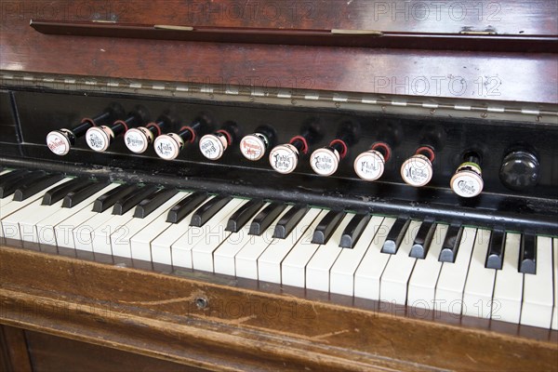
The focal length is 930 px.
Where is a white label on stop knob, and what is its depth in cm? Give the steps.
Pixel: (417, 170)
Endpoints: (403, 178), (431, 164)
Size in the image = √((431 − 403)² + (178 − 164)²) = 31 px
True size ≈ 3.2 cm
Distance from the camera = focal length × true size / size in the image = 930 × 3.2 / 31 = 96.0 cm
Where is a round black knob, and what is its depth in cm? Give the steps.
Pixel: (520, 170)
Endpoints: (506, 186), (534, 154)
Size in the image = √((534 − 506)² + (186 − 154)²) = 43 px
True size ≈ 4.2 cm
Distance from the camera = focal length × true size / size in the image = 930 × 4.2 / 43 = 90.8 cm
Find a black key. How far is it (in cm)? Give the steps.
Pixel: (36, 186)
Endpoints: (14, 197), (61, 175)
Size in the image = √((61 − 14)² + (197 − 175)²) = 52 px
True size ≈ 6.3 cm
Distance from the camera = focal length × true size / size in the image = 930 × 6.3 / 52 = 112.7 cm
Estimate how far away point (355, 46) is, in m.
0.960
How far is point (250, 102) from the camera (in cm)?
103.2
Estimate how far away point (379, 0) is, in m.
0.935
